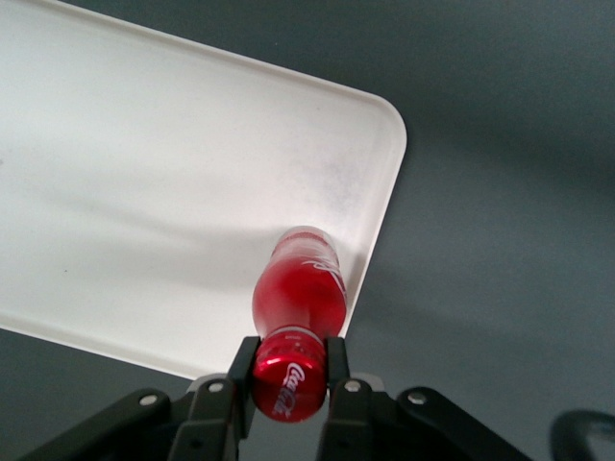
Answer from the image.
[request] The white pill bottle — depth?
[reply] There isn't a white pill bottle in this view.
